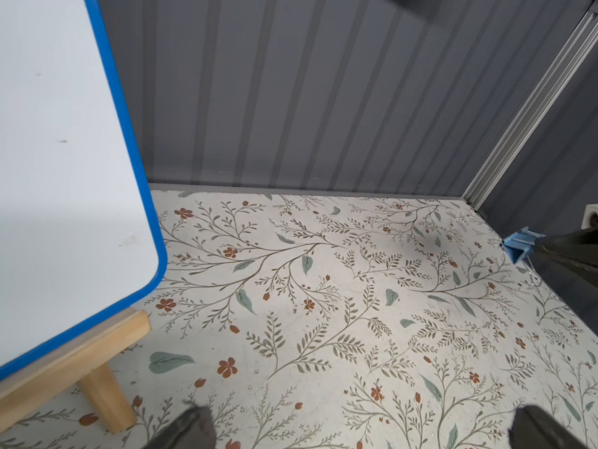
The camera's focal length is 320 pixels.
Please give distance of point column 50, row 389 from point column 375, row 335. [mm] Answer in JSON.
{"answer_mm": 273}
What depth would a depth sensor at the camera report for point column 271, row 69? [mm] Answer in JSON.
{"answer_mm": 424}
Between point column 375, row 335 and point column 50, row 389, what's closest to the camera? Answer in JSON.
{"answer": "point column 50, row 389"}
which is deeper point column 446, row 375 or point column 458, row 201
Answer in JSON.
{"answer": "point column 458, row 201"}
Please report the distance between the lens and point column 405, row 345. [mm] Answer in JSON.
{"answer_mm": 348}
